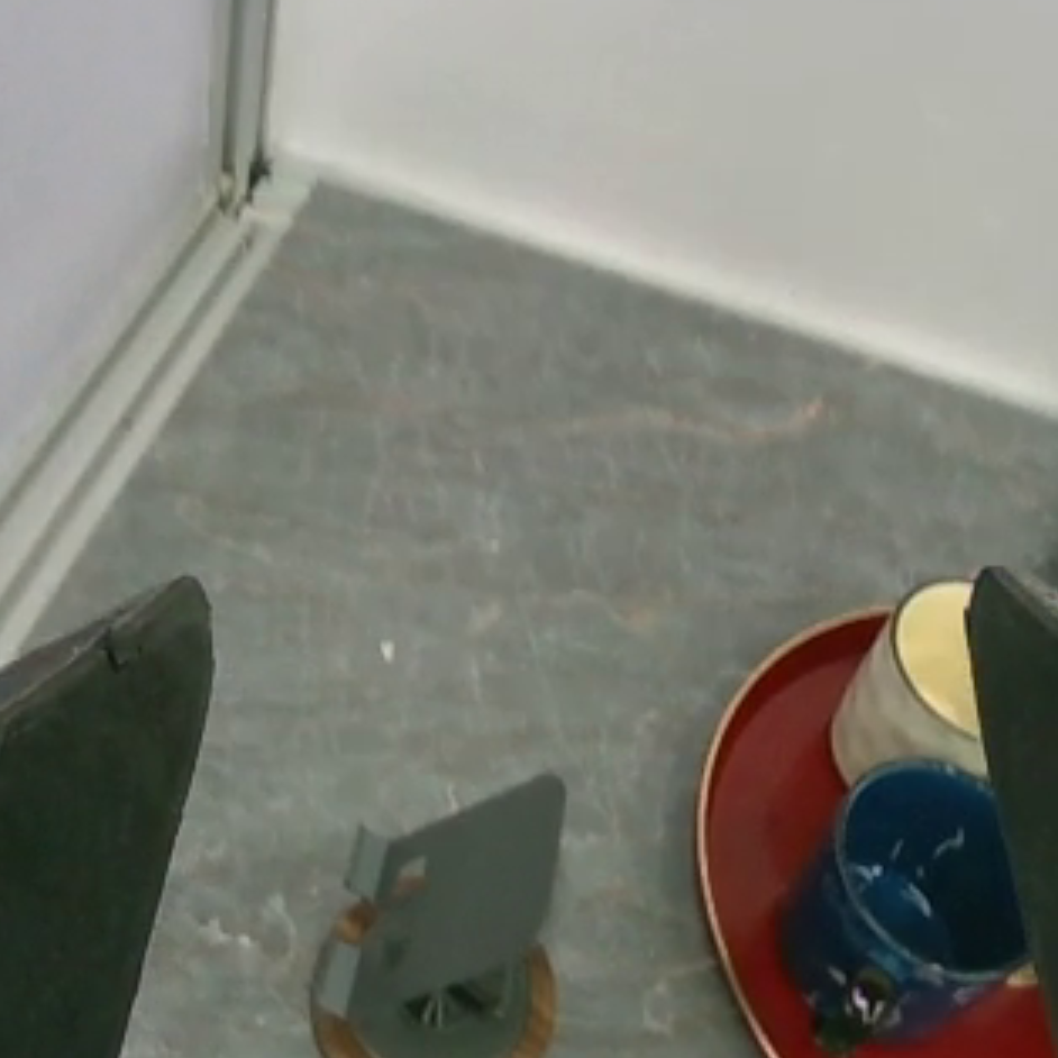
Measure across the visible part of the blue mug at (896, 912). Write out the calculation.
Actual size: about 9.8 cm
Endpoints: (865, 775), (924, 1031)
Apparent size = sqrt((924 - 865)^2 + (1031 - 775)^2) = 263 px
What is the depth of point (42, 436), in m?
0.683
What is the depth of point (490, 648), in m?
0.627
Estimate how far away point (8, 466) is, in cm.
66.2
